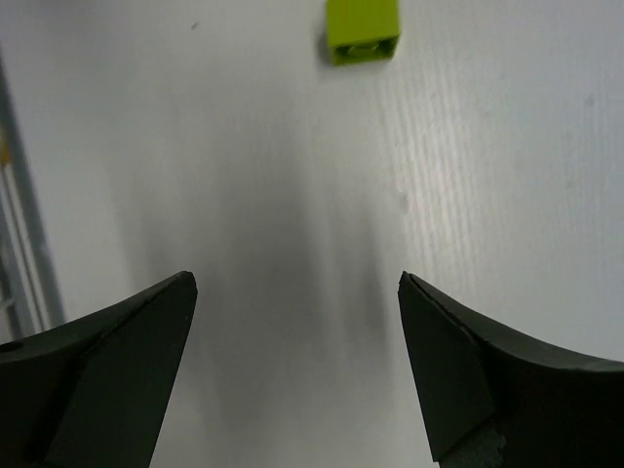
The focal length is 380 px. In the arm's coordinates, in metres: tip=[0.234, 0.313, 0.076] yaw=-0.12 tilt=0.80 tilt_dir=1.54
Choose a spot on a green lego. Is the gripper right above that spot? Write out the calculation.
Green lego: at (363, 26)
Where the gripper would land: (310, 260)
Offset right in the picture ≈ 0.024 m
Offset up in the picture ≈ 0.108 m
Picture right, in the arm's axes = (cos(yaw), sin(yaw)) = (cos(-0.12), sin(-0.12)) = (0.993, -0.120)
Picture up, in the arm's axes = (-sin(yaw), cos(yaw)) = (0.120, 0.993)
Move = offset right × picture right + offset up × picture up = 0.024 × (0.993, -0.120) + 0.108 × (0.120, 0.993) = (0.037, 0.104) m
Goal = tip + move = (0.234, 0.313) + (0.037, 0.104) = (0.271, 0.417) m
Distance to move = √(0.037² + 0.104²) = 0.110 m
Lined up (within 0.02 m)? 0.110 ≥ 0.02, so no
